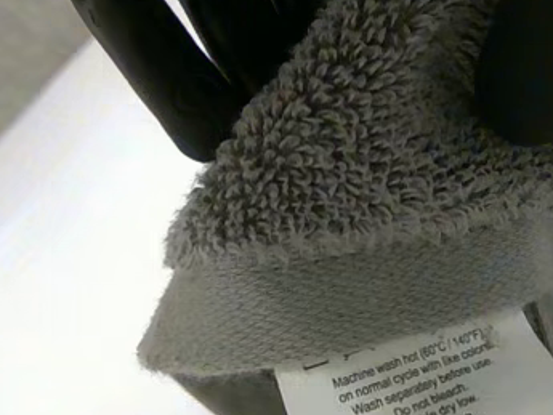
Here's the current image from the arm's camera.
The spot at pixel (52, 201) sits 0.49 meters from the camera.
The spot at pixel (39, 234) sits 0.48 meters from the camera.
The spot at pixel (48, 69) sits 0.63 meters from the camera.
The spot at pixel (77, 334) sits 0.38 meters from the camera.
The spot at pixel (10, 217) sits 0.53 meters from the camera.
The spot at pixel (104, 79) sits 0.56 meters from the camera.
